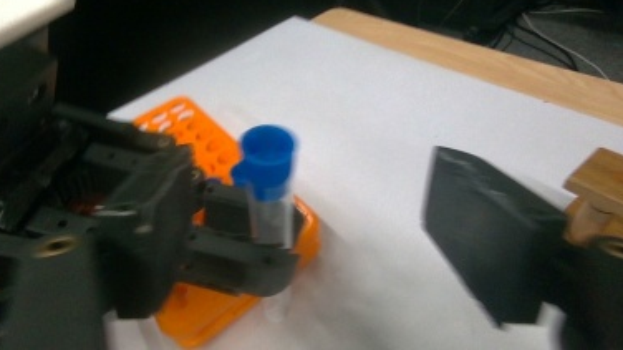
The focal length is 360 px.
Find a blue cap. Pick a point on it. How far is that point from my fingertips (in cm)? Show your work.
Where the fingertips would meet: at (302, 171), depth ≈ 11.2 cm
Blue cap: at (260, 171), depth ≈ 20.8 cm
Forward = object depth − fingertip depth = 20.8 − 11.2 = 9.6 cm
Right of the fingertips ≈ -1.7 cm
Down from the fingertips ≈ 0.6 cm
Distance = √(forward² + right² + down²) = √(9.6² + (-1.7)² + 0.6²) = 9.8 cm
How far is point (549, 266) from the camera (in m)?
0.07
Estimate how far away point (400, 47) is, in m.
0.52
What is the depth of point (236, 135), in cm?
41.9
